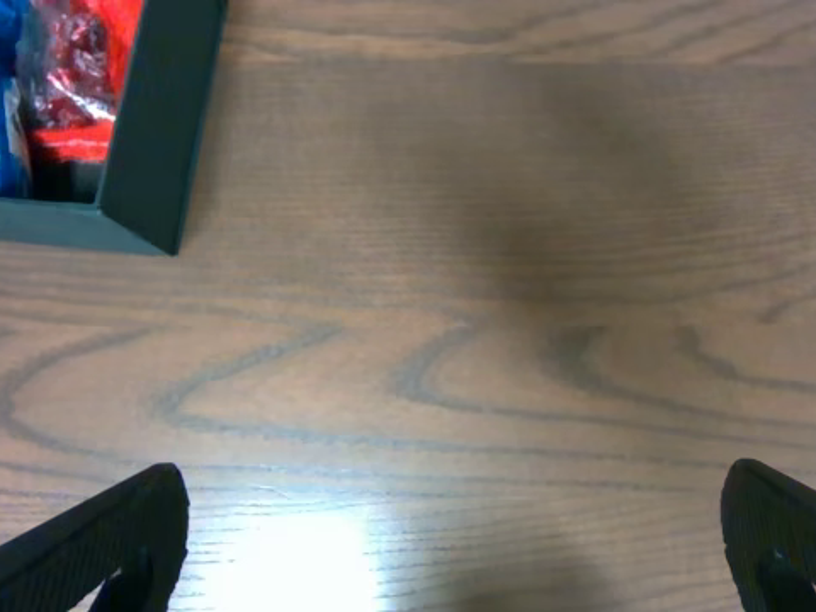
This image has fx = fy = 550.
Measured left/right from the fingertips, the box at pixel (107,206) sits 16.2 cm left.
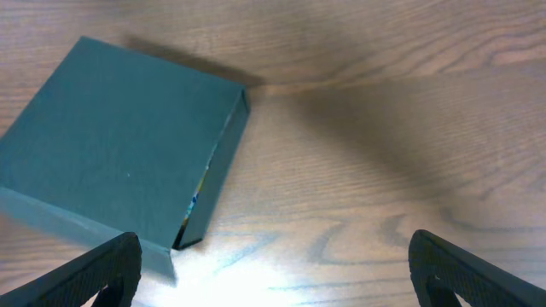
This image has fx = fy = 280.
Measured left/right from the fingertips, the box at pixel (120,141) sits 15.2 cm left.
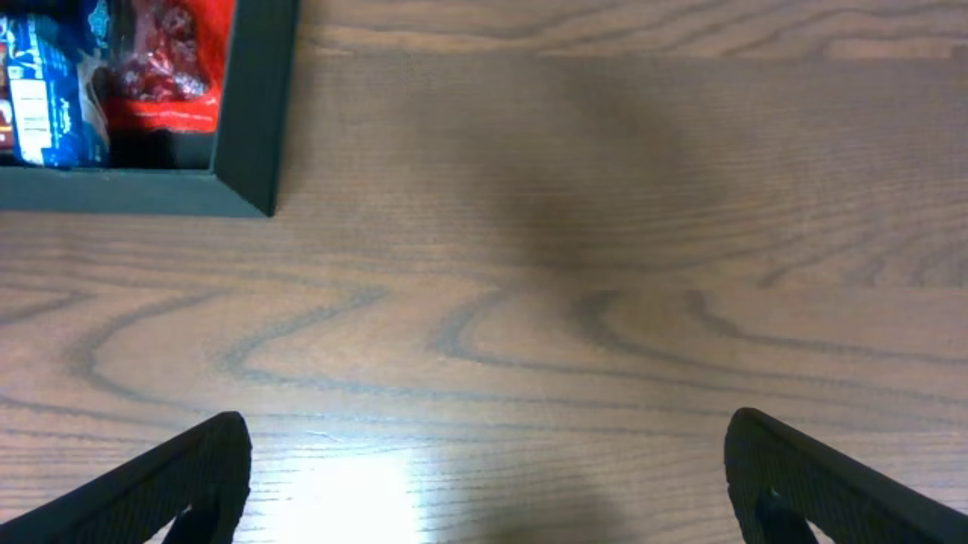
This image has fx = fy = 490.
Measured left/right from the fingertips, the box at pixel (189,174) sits 14.9 cm left.
